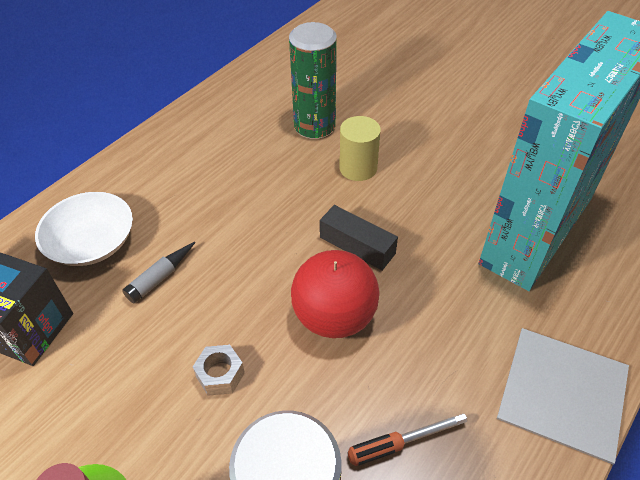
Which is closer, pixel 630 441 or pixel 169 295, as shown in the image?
pixel 169 295

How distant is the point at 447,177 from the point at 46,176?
1622 mm

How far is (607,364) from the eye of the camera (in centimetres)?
55.8

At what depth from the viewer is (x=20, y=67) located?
92.36 inches

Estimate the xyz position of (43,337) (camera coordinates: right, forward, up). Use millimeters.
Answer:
(-258, 568, -91)

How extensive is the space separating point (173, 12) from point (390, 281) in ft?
7.588

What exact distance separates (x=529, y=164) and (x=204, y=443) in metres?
0.363

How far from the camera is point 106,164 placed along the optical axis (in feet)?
2.427

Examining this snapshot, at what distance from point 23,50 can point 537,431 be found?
2511mm

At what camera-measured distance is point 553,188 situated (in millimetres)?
513

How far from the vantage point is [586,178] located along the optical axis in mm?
535

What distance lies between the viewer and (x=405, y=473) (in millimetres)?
501

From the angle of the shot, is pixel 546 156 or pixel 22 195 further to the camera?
pixel 22 195

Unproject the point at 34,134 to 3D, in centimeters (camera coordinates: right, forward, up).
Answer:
(-98.2, 209.5, 36.3)

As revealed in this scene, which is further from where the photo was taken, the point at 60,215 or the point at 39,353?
the point at 60,215

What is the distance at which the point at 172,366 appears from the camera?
0.566 meters

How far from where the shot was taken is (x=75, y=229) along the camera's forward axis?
66.8 centimetres

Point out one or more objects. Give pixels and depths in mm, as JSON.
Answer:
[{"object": "cylinder", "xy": [359, 148], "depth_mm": 678}, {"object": "can", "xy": [313, 79], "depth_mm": 691}]
